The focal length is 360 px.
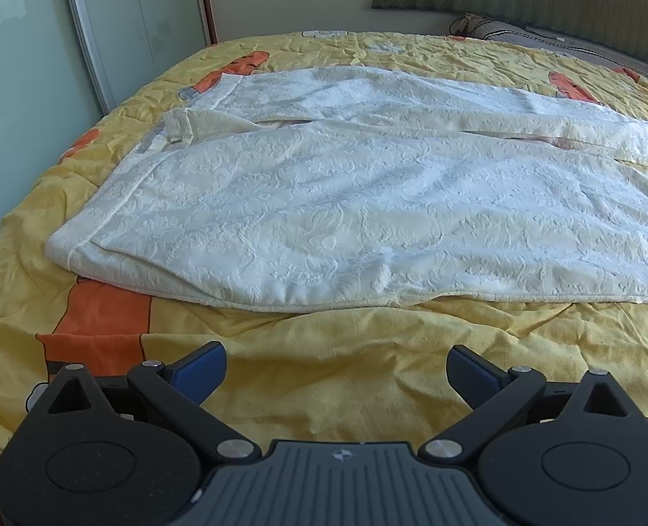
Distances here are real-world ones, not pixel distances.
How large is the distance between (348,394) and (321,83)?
0.394m

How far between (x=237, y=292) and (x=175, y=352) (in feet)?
0.162

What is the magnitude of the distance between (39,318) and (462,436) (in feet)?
0.935

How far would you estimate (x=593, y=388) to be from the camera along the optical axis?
0.233ft

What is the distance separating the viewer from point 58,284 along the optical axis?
22.3cm

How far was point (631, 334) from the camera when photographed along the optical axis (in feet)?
0.515

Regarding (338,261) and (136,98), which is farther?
(136,98)

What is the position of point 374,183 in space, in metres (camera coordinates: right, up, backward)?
(0.037, 0.060, -0.262)

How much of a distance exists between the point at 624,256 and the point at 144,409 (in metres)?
0.303

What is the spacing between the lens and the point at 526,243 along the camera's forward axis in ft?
0.690

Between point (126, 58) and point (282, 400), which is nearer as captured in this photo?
point (282, 400)

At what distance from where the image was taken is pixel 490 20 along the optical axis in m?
0.979

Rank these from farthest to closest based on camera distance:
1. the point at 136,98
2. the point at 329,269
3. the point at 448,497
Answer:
the point at 136,98 → the point at 329,269 → the point at 448,497

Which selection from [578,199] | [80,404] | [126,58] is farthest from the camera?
[126,58]

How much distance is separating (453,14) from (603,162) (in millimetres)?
1304

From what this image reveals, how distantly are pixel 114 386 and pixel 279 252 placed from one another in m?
0.143

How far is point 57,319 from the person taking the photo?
0.204 meters

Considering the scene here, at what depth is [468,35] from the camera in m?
1.043

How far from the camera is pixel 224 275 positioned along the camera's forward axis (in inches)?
7.94

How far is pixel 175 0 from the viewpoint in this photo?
3.358 feet

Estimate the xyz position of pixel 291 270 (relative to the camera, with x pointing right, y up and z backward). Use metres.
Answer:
(-0.019, -0.005, -0.209)

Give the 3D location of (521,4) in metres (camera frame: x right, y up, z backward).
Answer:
(0.811, 1.094, -1.021)

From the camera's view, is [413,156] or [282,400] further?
[413,156]
